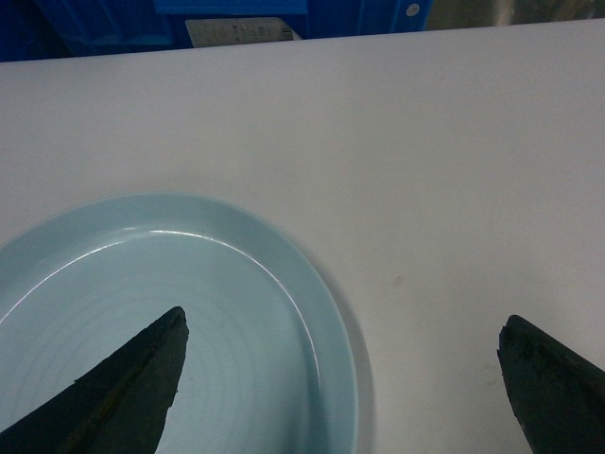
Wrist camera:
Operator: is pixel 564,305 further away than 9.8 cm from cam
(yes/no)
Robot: Yes.
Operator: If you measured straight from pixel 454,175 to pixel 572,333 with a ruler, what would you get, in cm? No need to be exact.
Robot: Straight line: 10 cm.
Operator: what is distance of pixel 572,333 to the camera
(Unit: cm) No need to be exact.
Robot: About 18 cm from the camera.
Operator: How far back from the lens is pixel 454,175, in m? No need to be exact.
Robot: Pixel 454,175 sits about 0.22 m away.
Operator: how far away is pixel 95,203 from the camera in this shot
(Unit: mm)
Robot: 190 mm, roughly.
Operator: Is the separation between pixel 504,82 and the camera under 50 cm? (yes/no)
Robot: Yes.
